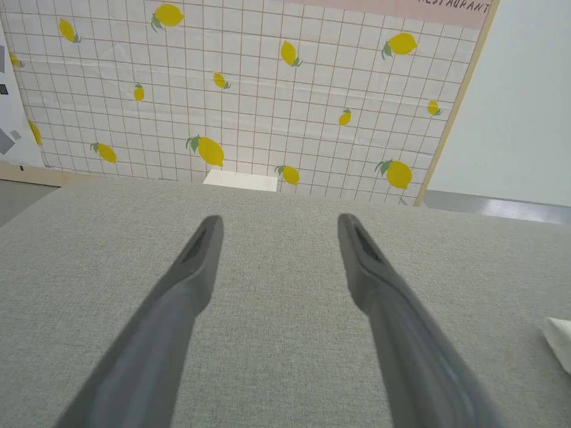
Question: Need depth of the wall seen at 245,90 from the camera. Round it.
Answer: Maybe 30 inches.

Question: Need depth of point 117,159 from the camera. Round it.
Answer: Maybe 35 inches.

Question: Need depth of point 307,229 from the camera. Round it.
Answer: Maybe 13 inches.

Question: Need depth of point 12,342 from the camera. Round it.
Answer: Maybe 7 inches.

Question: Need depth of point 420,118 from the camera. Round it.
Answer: Maybe 32 inches.

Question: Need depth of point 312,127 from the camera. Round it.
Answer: Maybe 32 inches.

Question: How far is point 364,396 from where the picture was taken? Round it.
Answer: Looks like 7 inches.

